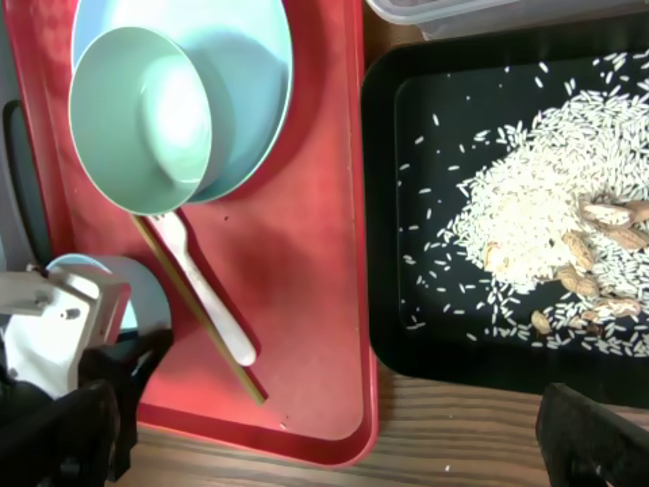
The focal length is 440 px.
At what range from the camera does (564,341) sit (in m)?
0.259

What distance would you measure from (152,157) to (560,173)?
0.281m

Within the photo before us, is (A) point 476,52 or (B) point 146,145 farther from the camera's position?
(B) point 146,145

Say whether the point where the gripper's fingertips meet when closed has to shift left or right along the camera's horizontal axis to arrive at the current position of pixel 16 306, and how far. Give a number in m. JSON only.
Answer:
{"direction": "left", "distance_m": 0.162}

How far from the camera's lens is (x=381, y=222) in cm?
26.5

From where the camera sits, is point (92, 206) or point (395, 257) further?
point (92, 206)

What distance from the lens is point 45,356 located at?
0.239 meters

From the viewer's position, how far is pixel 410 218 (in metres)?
0.278

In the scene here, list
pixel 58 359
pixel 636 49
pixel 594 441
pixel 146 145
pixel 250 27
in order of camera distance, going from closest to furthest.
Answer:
1. pixel 594 441
2. pixel 636 49
3. pixel 58 359
4. pixel 250 27
5. pixel 146 145

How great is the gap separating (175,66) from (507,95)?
22.4 cm

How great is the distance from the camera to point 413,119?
26.4 centimetres

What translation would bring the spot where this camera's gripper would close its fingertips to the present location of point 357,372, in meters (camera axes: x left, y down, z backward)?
(-0.024, 0.059, -0.222)

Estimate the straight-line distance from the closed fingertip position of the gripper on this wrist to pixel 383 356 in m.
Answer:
0.179

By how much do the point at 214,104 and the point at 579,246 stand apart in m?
0.225

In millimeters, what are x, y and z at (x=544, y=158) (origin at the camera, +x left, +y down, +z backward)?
(-121, -47, -240)

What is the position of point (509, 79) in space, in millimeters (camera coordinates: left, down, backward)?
(-102, -91, -240)

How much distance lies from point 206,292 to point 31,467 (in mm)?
280

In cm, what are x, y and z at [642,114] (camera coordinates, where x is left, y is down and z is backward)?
(-16.2, -6.6, -22.0)

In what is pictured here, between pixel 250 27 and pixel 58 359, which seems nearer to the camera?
pixel 58 359

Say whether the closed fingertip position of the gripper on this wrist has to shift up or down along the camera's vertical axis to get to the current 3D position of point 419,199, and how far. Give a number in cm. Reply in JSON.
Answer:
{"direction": "up", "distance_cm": 6.2}

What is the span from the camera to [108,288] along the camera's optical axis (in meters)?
0.243

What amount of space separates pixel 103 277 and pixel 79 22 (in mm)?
199

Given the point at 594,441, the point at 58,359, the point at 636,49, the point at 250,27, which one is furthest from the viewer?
the point at 250,27

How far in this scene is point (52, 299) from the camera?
0.235 metres

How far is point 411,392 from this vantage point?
308mm

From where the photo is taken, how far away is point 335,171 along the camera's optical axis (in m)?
0.290

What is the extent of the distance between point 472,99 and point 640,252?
123 millimetres
